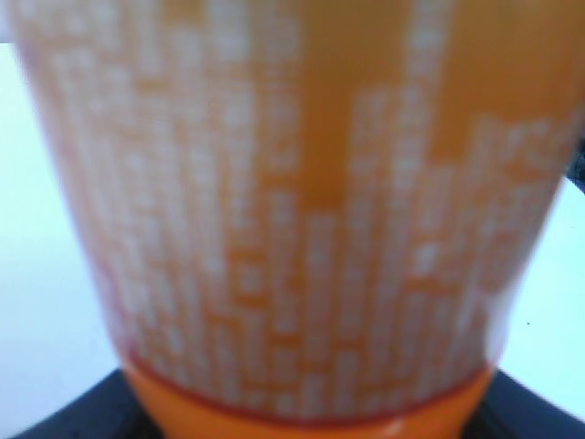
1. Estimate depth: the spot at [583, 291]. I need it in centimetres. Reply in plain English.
I'd say 22.8 centimeters.
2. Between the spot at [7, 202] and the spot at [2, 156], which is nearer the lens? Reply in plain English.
Should be the spot at [7, 202].
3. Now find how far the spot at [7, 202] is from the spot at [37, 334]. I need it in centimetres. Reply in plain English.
Best guess: 11.1 centimeters.
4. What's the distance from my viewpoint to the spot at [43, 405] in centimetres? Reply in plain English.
The camera is 16.0 centimeters from the spot at [43, 405].
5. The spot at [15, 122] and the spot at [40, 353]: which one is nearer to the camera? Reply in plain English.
The spot at [40, 353], by the look of it.
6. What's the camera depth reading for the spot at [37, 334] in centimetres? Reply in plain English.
Depth: 18.4 centimeters.
